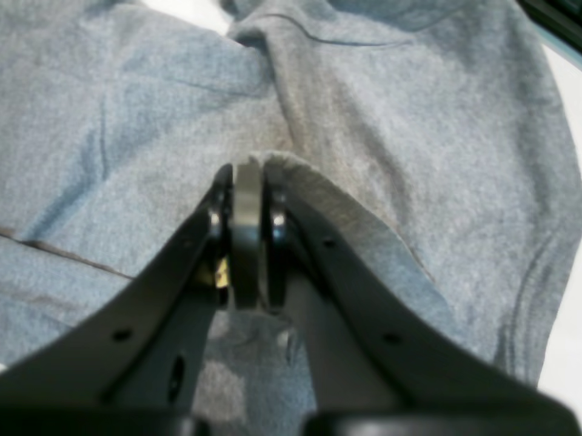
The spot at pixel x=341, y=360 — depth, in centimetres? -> 6.6 cm
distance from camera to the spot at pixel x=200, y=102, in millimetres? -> 246 mm
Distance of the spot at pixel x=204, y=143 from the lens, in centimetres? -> 24.5 cm
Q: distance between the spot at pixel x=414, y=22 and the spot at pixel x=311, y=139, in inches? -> 3.8 in
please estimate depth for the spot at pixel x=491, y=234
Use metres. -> 0.226 m
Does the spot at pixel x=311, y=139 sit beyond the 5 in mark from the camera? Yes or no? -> Yes
